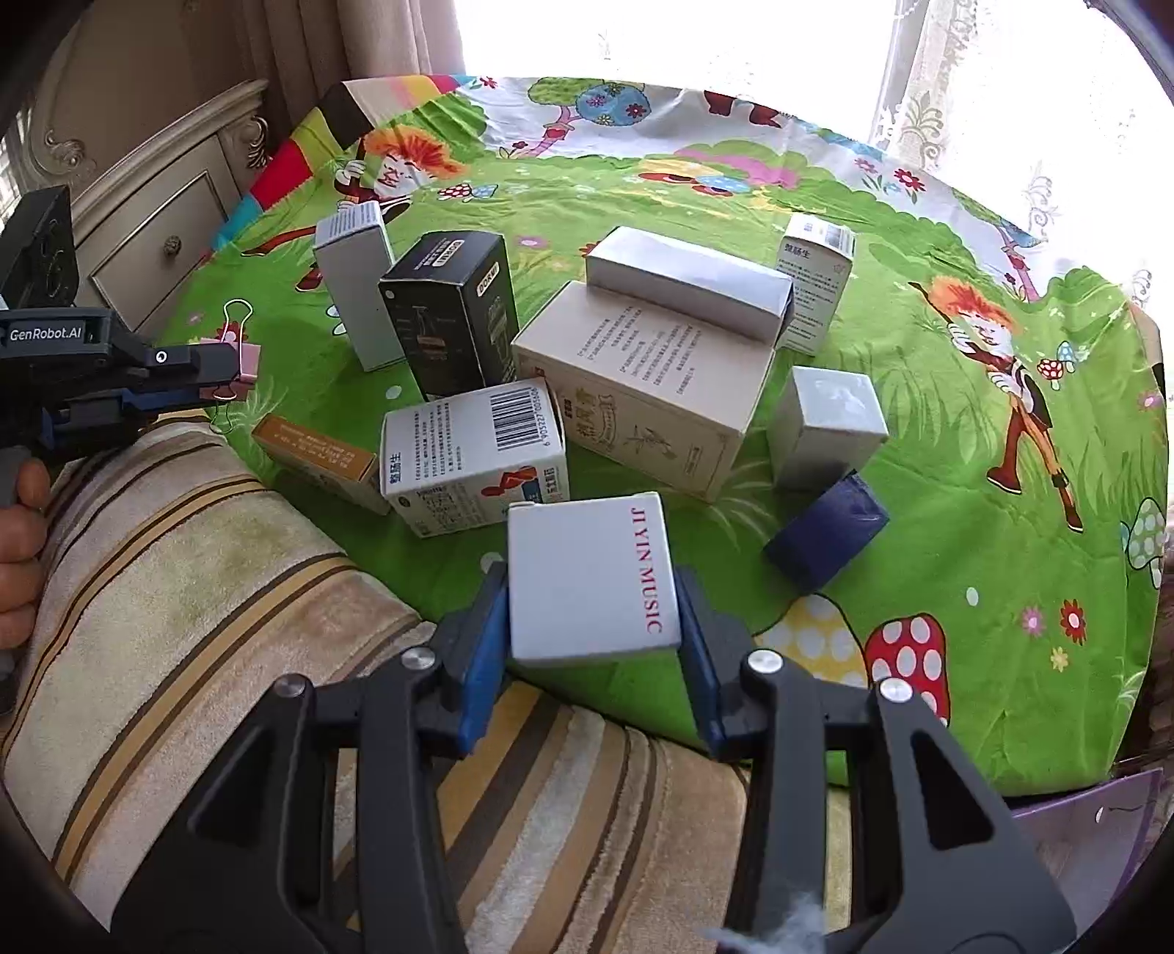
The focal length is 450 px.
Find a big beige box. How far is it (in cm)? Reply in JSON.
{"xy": [639, 382], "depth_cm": 15.9}
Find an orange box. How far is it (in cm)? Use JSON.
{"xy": [315, 452], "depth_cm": 16.8}
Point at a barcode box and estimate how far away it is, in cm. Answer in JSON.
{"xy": [476, 456], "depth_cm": 15.6}
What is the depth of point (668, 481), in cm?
19.0
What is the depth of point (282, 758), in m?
0.046
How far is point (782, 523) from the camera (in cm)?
18.3
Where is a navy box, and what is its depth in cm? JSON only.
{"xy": [825, 531], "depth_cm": 15.4}
